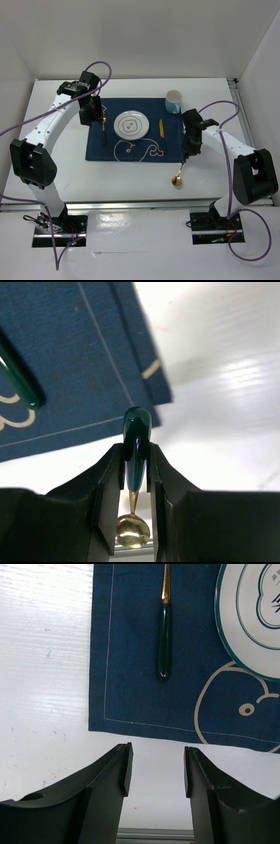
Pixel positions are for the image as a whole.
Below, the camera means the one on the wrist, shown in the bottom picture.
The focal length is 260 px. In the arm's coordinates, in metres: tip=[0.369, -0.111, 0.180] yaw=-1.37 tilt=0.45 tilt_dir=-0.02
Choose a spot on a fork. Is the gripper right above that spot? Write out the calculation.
Fork: pixel (165, 642)
Spot straight below the gripper: (147, 676)
Error right in the image ≈ 0.020 m
Error up in the image ≈ 0.039 m
Image right, in the arm's axes = (cos(yaw), sin(yaw)) = (cos(-1.37), sin(-1.37)) = (0.199, -0.980)
Image up, in the arm's axes = (-sin(yaw), cos(yaw)) = (0.980, 0.199)
Move = error right × image right + error up × image up = 0.020 × (0.199, -0.980) + 0.039 × (0.980, 0.199) = (0.042, -0.012) m
Goal = tip + move = (0.369, -0.111) + (0.042, -0.012) = (0.411, -0.123) m
Distance to move = √(0.042² + (-0.012)²) = 0.044 m
Lined up (within 0.02 m)? 0.044 ≥ 0.02, so no
